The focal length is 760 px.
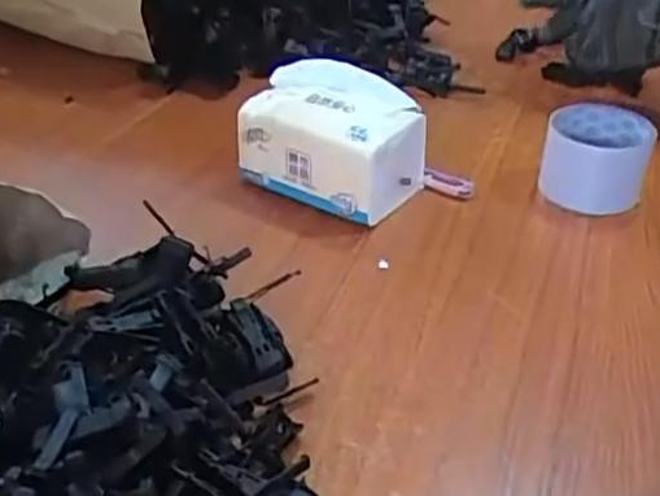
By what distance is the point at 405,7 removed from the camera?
0.922 meters

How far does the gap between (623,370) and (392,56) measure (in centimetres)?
50.4

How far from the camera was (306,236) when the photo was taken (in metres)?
0.584

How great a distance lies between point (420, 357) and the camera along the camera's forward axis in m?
0.481

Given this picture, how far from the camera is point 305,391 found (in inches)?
17.62

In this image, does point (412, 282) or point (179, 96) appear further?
point (179, 96)

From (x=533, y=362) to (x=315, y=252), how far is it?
184 mm

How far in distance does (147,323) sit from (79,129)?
0.350 meters

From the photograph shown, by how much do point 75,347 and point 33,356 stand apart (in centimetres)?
2.2

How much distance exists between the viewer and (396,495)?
1.294ft

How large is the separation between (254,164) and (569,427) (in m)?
0.326

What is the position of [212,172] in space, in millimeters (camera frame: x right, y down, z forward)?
(-99, -64, 638)

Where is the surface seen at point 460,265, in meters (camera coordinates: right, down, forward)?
(0.098, 0.013, 0.563)

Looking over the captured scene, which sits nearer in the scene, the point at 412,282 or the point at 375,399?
the point at 375,399

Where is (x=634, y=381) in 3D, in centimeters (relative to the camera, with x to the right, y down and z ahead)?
(18.7, 8.2, 46.3)

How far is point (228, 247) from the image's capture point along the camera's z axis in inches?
23.03

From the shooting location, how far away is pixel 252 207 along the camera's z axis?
612 mm

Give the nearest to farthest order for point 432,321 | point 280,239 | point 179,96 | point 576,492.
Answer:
point 576,492 < point 432,321 < point 280,239 < point 179,96

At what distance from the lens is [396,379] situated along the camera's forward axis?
465 millimetres

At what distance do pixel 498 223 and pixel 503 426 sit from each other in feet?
0.703

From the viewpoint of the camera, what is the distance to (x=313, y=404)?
44.5 centimetres

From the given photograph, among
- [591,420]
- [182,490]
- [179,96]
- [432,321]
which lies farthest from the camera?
[179,96]

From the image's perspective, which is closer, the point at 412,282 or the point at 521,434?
the point at 521,434
